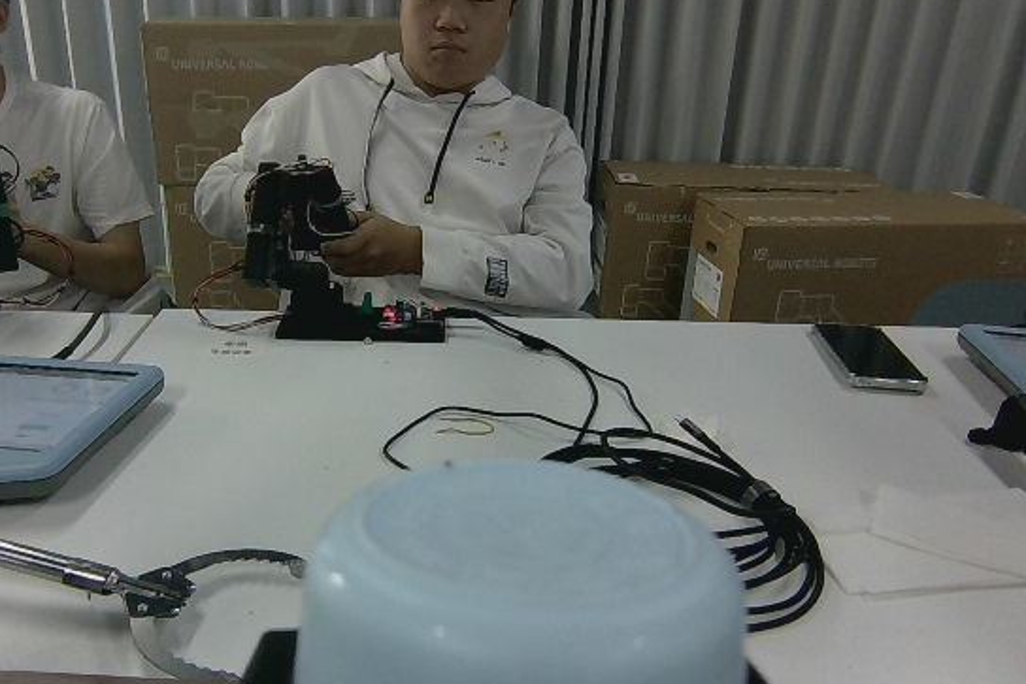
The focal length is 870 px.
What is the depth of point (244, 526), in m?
0.68
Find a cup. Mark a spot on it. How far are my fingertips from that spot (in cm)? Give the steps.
Where the fingertips would meet: at (491, 675), depth ≈ 16.0 cm
Cup: at (515, 635), depth ≈ 9.6 cm
Ahead = object depth - fingertip depth = 9.6 - 16.0 = -6.4 cm
Right of the fingertips ≈ -0.2 cm
Down from the fingertips ≈ -2.8 cm
Straight-line distance = √(ahead² + right² + down²) = √((-6.4)² + (-0.2)² + (-2.8)²) = 7.0 cm
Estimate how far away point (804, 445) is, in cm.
81.1
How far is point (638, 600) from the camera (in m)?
0.10
